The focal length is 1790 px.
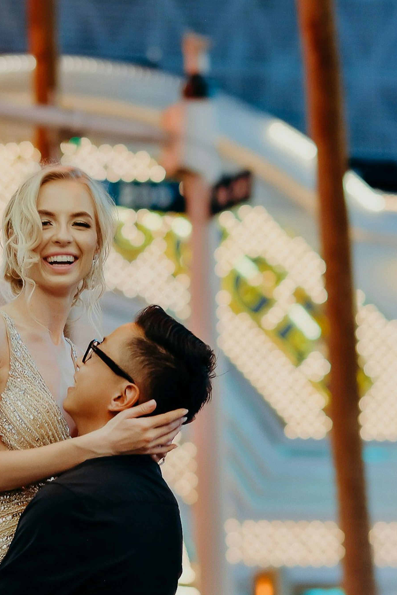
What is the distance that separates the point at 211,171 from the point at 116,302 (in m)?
7.70

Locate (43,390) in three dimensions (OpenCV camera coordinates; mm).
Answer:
(-353, 212, 4087)

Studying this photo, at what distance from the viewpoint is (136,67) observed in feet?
90.1

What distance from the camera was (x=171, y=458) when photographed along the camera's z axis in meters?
25.2

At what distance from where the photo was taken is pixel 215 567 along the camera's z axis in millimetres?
17351

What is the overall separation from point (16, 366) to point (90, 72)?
2273 cm

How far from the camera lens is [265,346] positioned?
27.6 metres

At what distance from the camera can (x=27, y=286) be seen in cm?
426

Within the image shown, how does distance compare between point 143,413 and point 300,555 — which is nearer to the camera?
point 143,413

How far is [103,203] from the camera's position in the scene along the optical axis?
14.2ft

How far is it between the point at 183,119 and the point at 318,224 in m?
2.26

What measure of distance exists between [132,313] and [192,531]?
128 inches

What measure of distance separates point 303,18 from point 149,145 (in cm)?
1003

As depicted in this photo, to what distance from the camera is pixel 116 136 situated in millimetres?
16785

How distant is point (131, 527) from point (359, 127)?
4420 cm

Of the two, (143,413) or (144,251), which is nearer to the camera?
(143,413)

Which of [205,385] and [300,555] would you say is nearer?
[205,385]

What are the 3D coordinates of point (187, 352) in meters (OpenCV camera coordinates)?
(-0.02, 0.12, 3.76)

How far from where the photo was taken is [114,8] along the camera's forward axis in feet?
143

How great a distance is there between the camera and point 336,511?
22.0 metres

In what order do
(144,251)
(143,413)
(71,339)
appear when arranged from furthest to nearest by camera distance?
(144,251) → (71,339) → (143,413)

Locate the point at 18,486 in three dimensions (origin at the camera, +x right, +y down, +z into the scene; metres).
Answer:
(-0.39, 0.41, 3.91)

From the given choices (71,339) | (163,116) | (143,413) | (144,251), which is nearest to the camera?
(143,413)
